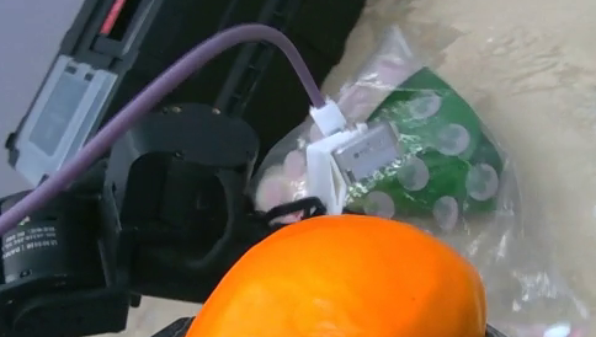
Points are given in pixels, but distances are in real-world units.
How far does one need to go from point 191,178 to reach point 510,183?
27.2 cm

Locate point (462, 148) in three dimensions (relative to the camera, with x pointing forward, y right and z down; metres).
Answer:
(0.371, 0.116, -0.014)

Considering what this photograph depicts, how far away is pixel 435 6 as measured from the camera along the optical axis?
21.14 inches

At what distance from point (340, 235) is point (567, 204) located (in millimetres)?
335

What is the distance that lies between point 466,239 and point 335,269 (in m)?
0.337

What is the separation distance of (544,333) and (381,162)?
17.8 cm

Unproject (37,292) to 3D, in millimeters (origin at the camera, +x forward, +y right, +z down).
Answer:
(259, -123, 59)

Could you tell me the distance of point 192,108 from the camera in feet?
0.954

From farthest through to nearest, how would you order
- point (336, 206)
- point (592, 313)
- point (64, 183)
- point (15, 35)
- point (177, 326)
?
point (15, 35) > point (592, 313) > point (336, 206) > point (64, 183) > point (177, 326)

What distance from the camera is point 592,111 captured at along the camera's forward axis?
397 millimetres

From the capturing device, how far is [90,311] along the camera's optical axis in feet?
0.905

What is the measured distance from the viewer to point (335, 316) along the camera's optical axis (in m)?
0.096

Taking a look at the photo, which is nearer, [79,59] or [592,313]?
[592,313]

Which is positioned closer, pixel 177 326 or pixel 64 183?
pixel 177 326

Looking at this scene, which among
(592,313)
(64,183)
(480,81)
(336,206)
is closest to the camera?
(64,183)

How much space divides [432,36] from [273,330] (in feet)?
1.571

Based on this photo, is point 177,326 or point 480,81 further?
point 480,81

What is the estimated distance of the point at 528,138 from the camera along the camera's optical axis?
1.388 feet

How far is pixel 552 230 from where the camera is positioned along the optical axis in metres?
0.385

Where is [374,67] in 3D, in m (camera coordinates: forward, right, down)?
(0.562, 0.081, -0.106)

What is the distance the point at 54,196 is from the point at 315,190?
0.145 m

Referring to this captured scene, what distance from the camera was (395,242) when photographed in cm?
10.9

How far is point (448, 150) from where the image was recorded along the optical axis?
0.370 m
